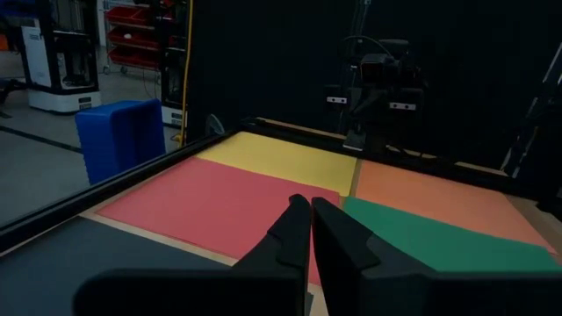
What distance separates the point at (114,140) from the camera (inches)? Just the number.
55.7
Can you measure the point at (246,240) to the point at (182,197) (inches)? Just the number.
5.5
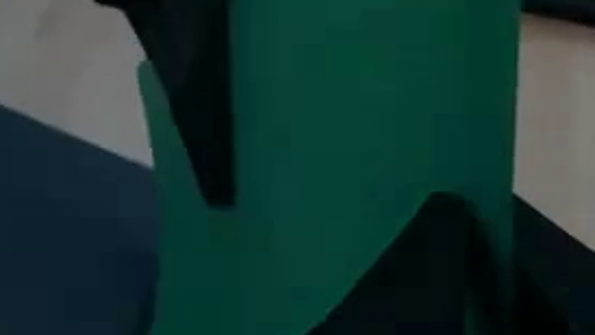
What distance separates the point at (309,68) from the camera (inches)? Just the number.
5.4
Can you measure the point at (44,94) to the point at (111,59) (inches)? Just the number.
1.7
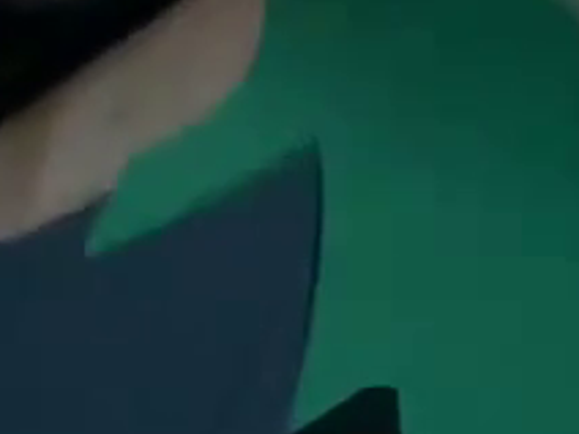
What distance separates the point at (154,247) from the camera (inches)? Just the number.
15.0
Can you measure the point at (154,247) to the point at (146,410) (inches)? Just the number.
3.3
